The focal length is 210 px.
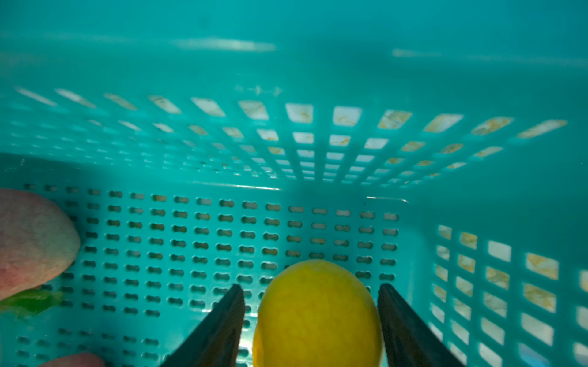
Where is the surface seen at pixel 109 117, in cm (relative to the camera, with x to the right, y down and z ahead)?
(-6.2, -1.8, 6.5)

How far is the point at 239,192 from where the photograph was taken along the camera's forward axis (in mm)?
138

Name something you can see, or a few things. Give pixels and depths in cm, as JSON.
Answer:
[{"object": "yellow peach", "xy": [317, 314], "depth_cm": 7.4}]

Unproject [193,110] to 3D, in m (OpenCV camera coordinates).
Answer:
(-0.032, -0.018, 0.058)

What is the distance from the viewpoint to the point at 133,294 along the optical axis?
14.1 centimetres

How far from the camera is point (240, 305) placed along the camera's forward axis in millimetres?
88

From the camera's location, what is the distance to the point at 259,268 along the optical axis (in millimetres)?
138

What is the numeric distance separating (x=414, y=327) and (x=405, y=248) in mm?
74

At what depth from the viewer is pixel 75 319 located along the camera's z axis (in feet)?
0.464

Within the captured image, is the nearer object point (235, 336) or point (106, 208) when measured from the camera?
point (235, 336)

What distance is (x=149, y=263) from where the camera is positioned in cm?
14.0

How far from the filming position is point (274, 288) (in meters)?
0.086

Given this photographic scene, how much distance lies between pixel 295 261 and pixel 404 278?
0.239 feet

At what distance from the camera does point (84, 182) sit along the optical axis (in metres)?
0.140

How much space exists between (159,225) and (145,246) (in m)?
0.015

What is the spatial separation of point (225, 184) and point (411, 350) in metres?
0.123

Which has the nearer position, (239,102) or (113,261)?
(239,102)
